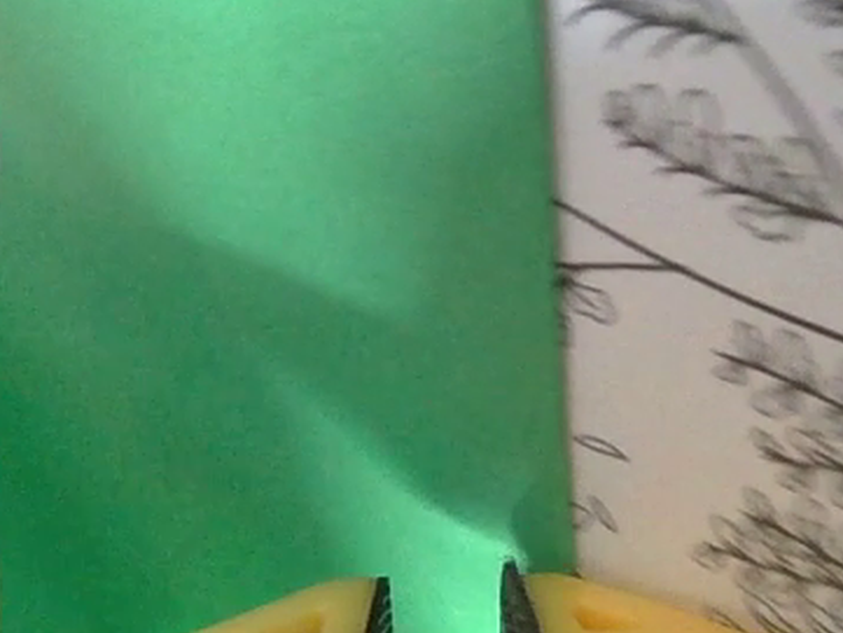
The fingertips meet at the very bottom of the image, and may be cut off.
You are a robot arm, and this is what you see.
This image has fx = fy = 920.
Question: How much does the wrist need to advance for the fingertips to be even with the sheet at (248, 176) (cm)? Just the number.
Answer: 2.0

Question: For the tool to point directly at the sheet at (248, 176), does it move up or down in the camera picture?
Answer: up

Question: Give the lateral move that would center the gripper on the sheet at (248, 176). (in cm) Just the number. Use signs: + is right.
Answer: -2.1

